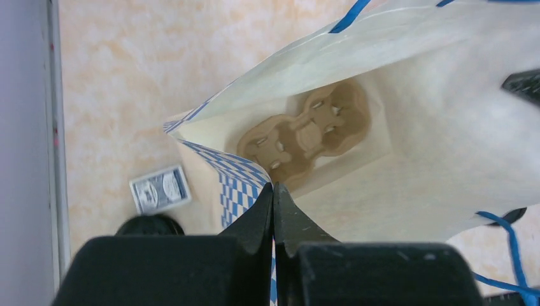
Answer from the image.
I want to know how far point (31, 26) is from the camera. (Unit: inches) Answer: 20.5 in
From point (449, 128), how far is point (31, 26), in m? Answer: 0.724 m
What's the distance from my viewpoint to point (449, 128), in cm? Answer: 30.0 cm
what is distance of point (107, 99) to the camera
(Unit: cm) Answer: 49.6 cm
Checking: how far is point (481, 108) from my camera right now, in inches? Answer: 10.3 in
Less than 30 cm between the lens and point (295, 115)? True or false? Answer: false
